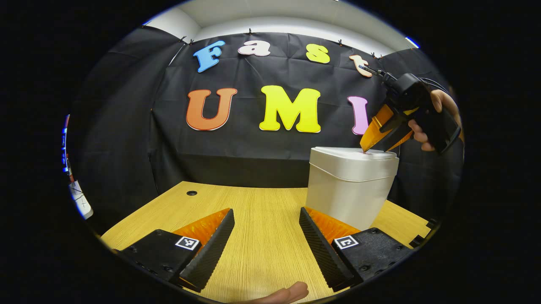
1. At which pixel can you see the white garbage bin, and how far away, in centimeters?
x=348, y=192, 21.3cm
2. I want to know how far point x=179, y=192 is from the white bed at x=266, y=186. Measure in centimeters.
There isn't a white bed in this view.
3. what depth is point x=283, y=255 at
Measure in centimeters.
24.2cm
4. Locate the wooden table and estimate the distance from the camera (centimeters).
x=253, y=237, 31.3cm
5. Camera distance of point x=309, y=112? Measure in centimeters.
70.8cm
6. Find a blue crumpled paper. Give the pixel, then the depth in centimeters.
I don't see the blue crumpled paper anywhere in the frame.
